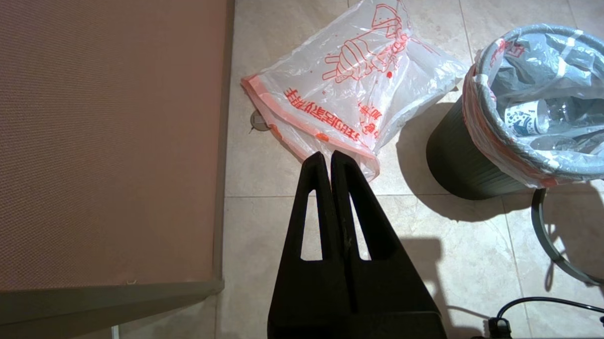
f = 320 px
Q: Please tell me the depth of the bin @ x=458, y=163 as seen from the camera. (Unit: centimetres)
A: Roughly 61 cm.
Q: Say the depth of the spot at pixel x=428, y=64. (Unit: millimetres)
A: About 739 mm from the camera.
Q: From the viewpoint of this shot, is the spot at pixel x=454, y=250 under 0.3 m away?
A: No.
